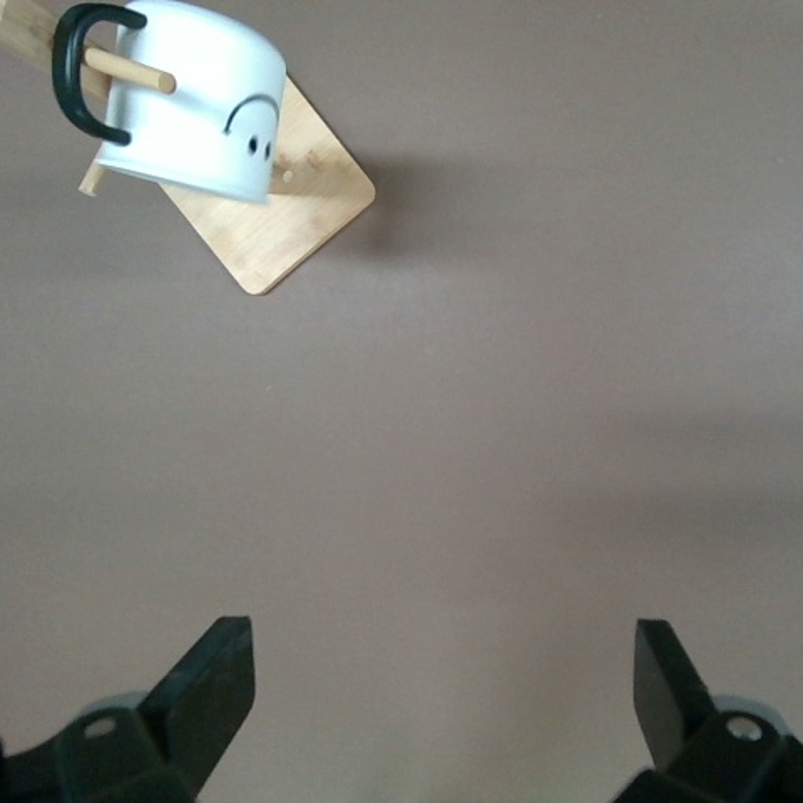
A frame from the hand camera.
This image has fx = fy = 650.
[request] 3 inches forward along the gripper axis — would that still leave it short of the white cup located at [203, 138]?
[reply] yes
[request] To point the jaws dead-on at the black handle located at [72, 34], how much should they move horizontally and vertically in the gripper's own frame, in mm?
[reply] It's 182 millimetres left and 224 millimetres up.
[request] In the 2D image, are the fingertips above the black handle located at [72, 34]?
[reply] No.
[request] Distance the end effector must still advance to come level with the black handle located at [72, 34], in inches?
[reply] 6.1 inches in the pointing direction.
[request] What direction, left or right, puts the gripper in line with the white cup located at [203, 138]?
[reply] left
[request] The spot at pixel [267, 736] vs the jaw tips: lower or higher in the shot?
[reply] In the shot, the spot at pixel [267, 736] appears lower than the jaw tips.
